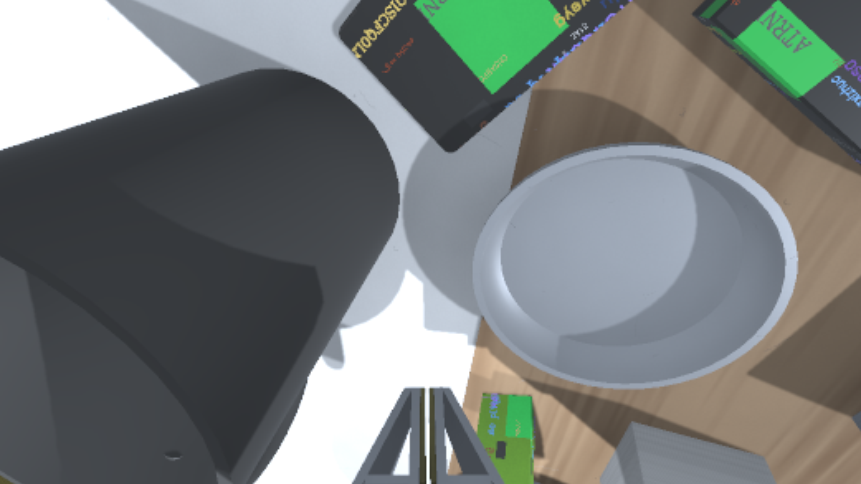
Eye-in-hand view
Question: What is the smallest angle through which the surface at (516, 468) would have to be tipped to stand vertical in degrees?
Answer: 0°.

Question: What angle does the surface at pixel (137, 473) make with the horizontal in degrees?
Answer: 90°.

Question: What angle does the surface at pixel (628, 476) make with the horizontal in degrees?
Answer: 90°.

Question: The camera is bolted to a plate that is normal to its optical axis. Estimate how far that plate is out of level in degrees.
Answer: 34°.

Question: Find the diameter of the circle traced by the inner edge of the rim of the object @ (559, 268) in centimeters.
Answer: 9 cm.

